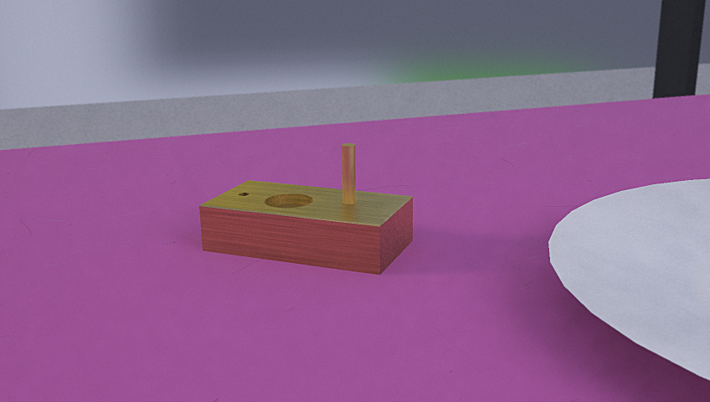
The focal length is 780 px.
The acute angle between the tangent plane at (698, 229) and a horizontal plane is 21°.
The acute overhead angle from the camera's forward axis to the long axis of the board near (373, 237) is 68°.
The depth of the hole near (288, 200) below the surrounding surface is 0.004 meters.
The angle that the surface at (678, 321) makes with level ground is 11°.
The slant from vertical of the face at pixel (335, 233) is 0°.
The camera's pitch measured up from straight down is 73°.
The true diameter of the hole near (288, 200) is 0.019 meters.
